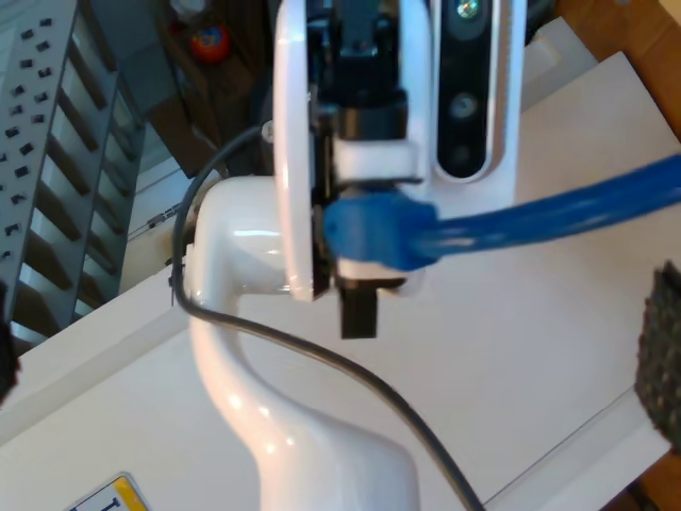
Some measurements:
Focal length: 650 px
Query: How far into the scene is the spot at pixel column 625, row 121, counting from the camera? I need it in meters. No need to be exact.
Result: approximately 1.8m
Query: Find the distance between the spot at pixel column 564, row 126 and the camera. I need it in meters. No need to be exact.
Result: approximately 1.8m
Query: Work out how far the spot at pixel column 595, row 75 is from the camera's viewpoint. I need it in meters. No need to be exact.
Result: approximately 1.8m
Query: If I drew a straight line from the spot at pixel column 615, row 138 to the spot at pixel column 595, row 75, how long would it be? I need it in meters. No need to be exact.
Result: approximately 0.2m
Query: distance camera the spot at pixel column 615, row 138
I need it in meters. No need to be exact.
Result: approximately 1.8m
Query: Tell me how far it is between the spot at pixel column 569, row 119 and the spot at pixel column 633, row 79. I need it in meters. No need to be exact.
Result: approximately 0.2m
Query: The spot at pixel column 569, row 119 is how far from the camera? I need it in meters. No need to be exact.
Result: approximately 1.8m
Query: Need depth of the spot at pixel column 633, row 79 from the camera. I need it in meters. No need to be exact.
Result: approximately 1.8m
